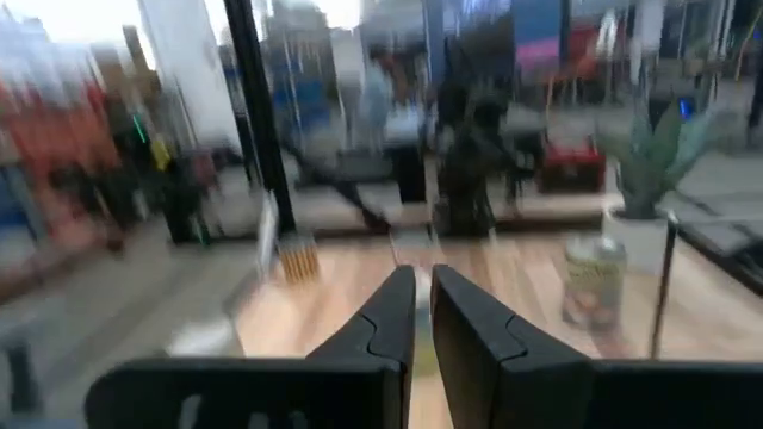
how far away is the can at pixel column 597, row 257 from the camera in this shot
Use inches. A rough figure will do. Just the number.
17
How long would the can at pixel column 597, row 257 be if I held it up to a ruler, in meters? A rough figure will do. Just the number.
0.12
